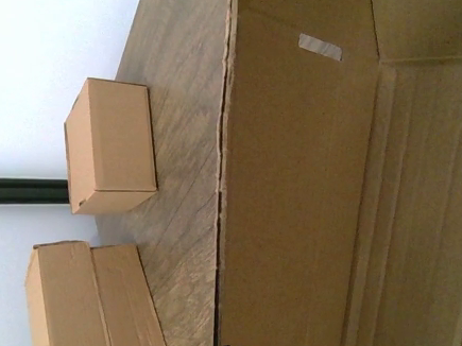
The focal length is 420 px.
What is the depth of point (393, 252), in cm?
17.6
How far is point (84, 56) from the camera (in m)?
0.509
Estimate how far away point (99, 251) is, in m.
0.437
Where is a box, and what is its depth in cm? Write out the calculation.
Pixel: (107, 126)
Opposite edges: (104, 80), (114, 211)
Span in the image = √((114 - 104)² + (211 - 80)²) = 131 px
Real span ≈ 13.2 cm
Depth = focal length × real span / span in the image = 420 × 13.2 / 131 = 42.3 cm
